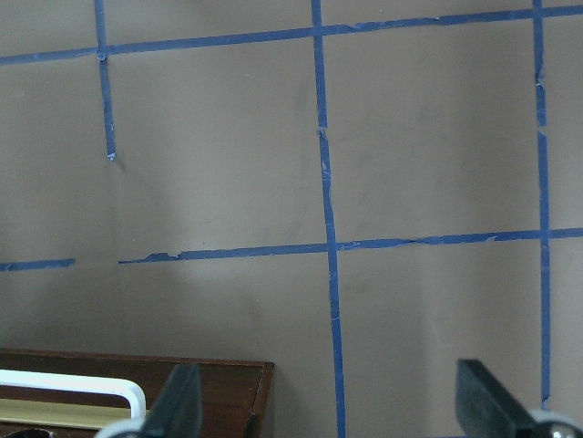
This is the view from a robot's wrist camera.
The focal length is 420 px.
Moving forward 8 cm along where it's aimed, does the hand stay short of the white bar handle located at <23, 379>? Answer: yes
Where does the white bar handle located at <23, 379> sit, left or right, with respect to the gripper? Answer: I'd say left.
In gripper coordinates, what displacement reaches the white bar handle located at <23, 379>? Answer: You'd move 23.3 cm to the left, 8.8 cm down and 17.5 cm forward.
